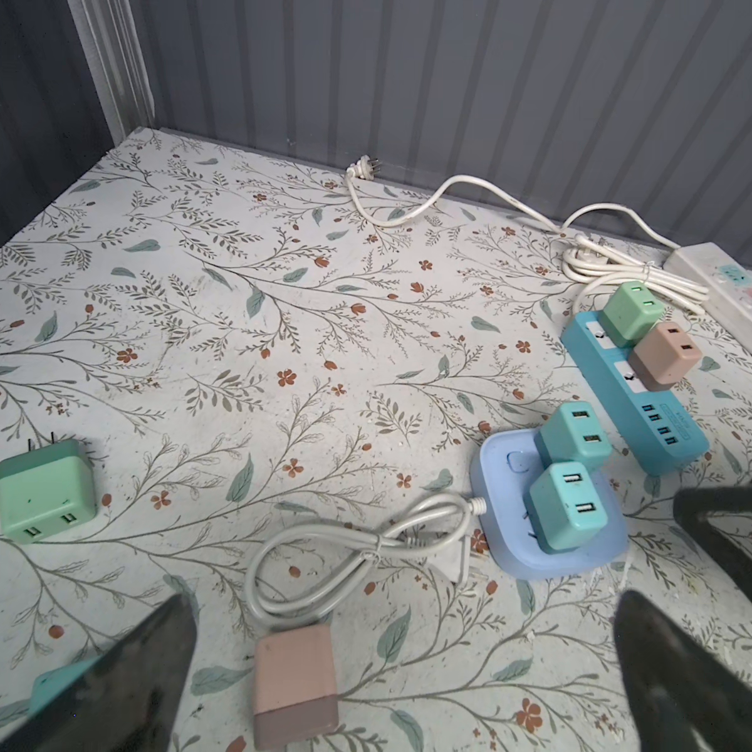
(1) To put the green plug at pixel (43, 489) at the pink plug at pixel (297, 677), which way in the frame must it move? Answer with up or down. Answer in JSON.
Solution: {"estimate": "down"}
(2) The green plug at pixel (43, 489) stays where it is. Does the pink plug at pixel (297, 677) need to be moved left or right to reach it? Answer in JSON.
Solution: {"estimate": "left"}
